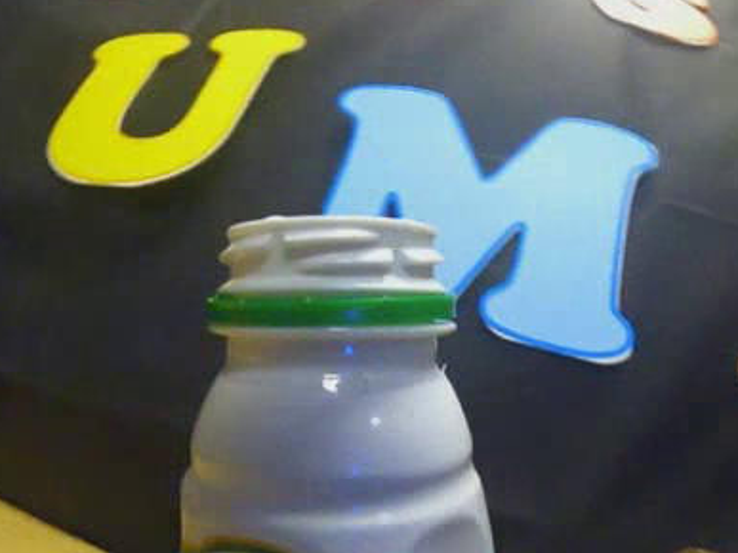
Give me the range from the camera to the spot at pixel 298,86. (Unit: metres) 0.720 m
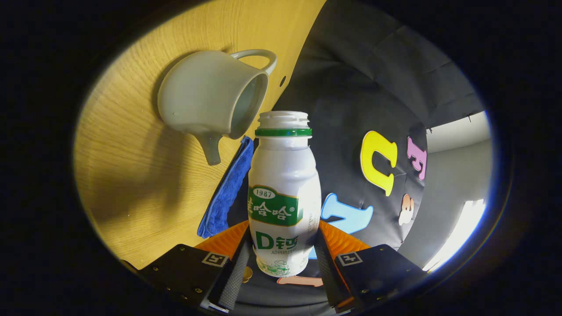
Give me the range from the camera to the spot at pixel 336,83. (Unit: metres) 0.559 m
